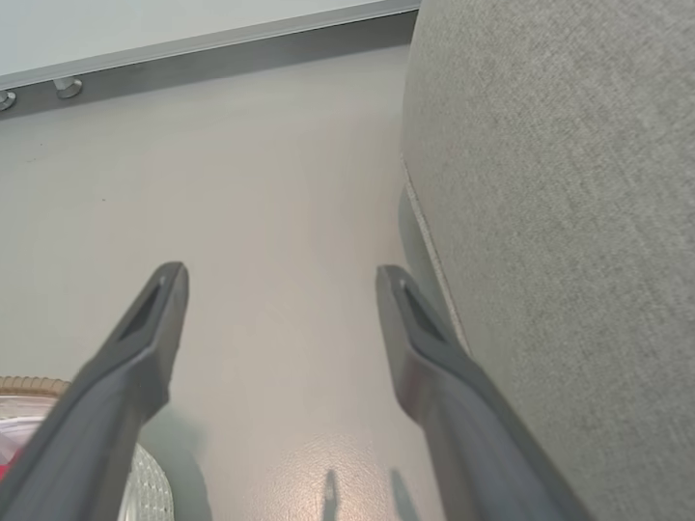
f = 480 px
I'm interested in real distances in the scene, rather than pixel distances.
The distance of the spot at pixel (625, 109) from the spot at pixel (430, 362) is about 122 millimeters.
From where the picture was taken, the spot at pixel (430, 362) is about 85 millimeters away.
The spot at pixel (248, 187) is at a depth of 518 millimeters.
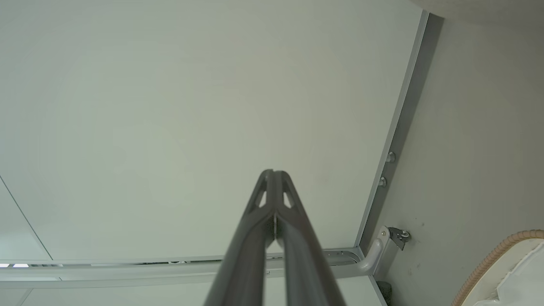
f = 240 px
The distance of the spot at pixel (46, 27) from the spot at pixel (261, 26) is about 469 millimeters.
From where the picture was taken, the spot at pixel (296, 68) is about 590 millimeters away.
The spot at pixel (261, 26) is at a depth of 541 millimeters.
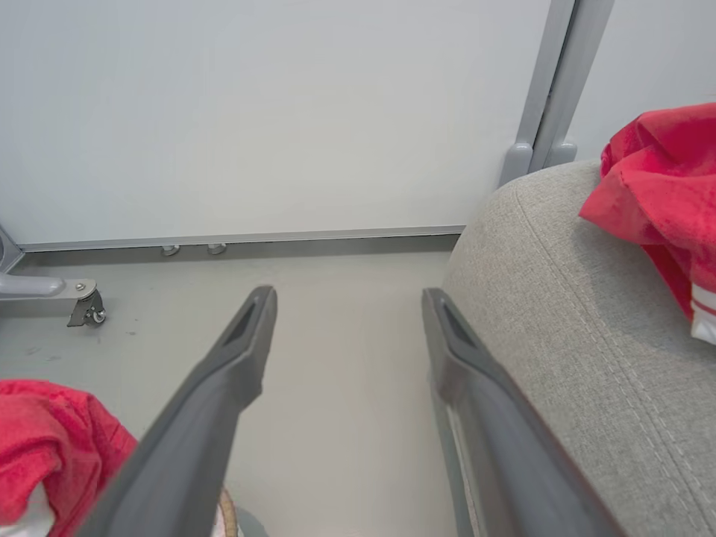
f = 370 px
The distance of the spot at pixel (39, 198) from the spot at pixel (408, 247) is about 691 millimeters.
From where the picture was taken, the spot at pixel (306, 211) is about 644 millimeters away.
The spot at pixel (542, 211) is at a depth of 289 millimeters.
